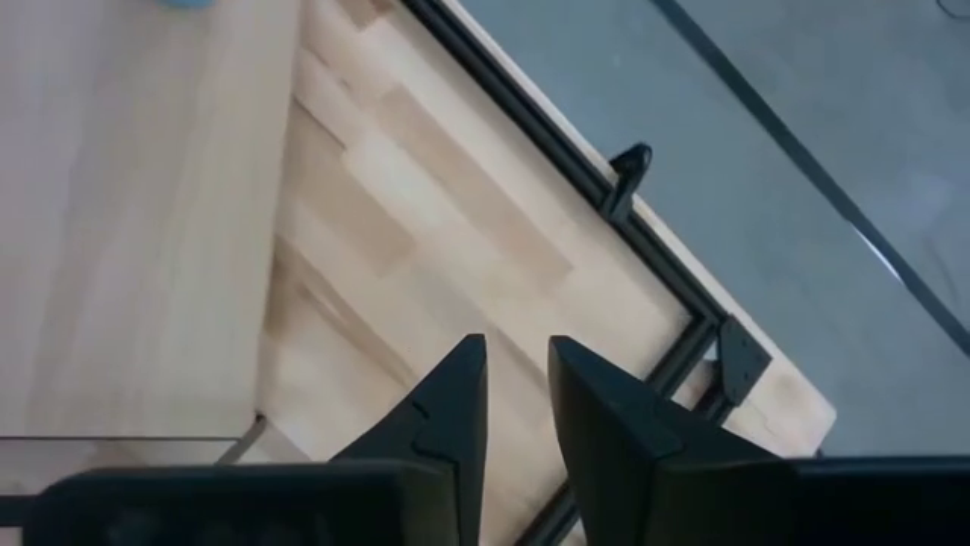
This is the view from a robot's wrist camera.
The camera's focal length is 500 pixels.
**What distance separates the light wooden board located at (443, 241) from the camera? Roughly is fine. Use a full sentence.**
The camera is 42 centimetres from the light wooden board located at (443, 241).

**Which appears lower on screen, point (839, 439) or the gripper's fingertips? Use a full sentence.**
Point (839, 439) is lower in the photo.

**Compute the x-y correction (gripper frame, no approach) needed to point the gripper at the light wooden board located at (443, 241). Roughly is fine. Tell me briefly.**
It's 4 centimetres left and 7 centimetres down.

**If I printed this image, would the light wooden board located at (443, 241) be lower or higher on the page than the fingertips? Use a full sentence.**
In the image, the light wooden board located at (443, 241) appears higher than the fingertips.

